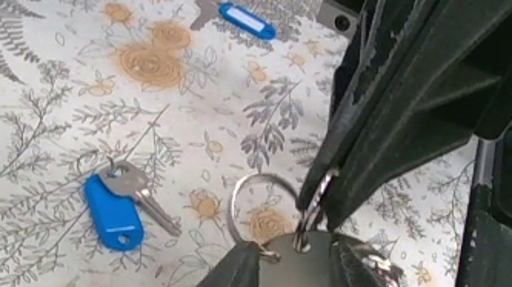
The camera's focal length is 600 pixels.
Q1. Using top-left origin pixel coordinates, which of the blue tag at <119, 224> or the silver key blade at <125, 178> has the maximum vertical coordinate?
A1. The blue tag.

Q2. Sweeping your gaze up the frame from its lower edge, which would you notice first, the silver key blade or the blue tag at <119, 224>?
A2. The blue tag.

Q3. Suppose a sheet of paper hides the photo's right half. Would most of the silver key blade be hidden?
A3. No.

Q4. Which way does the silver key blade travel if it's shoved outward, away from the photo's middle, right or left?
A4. Left.

